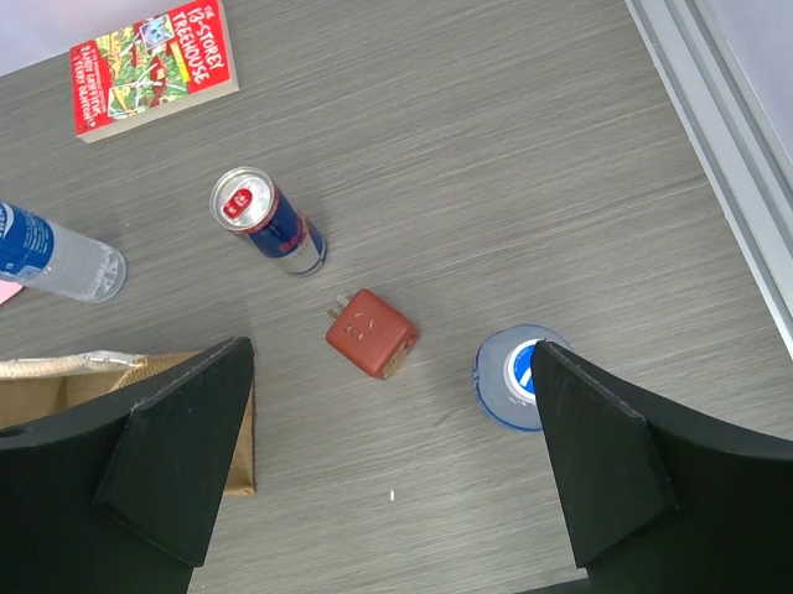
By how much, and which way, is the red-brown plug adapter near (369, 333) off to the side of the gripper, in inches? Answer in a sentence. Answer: Measured left/right from the fingertips, the red-brown plug adapter near (369, 333) sits 0.8 inches left.
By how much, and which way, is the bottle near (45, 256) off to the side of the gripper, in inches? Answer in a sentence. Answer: Measured left/right from the fingertips, the bottle near (45, 256) sits 12.2 inches left.
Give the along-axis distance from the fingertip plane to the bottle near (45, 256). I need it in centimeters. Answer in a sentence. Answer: Measured along the approach axis, the fingertips are short of the bottle near (45, 256) by 21.4 centimeters.
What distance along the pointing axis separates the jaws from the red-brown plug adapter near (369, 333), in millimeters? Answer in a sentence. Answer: Projected onto the approach axis, the distance from the fingertips to the red-brown plug adapter near (369, 333) comes to 151 millimeters.
